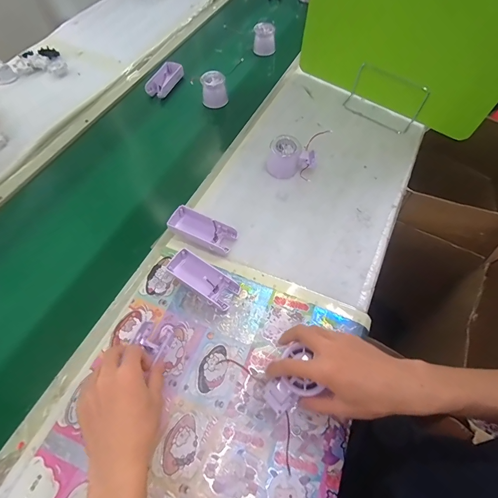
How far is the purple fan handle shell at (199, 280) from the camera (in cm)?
45.8
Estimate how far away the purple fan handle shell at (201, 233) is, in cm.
49.2
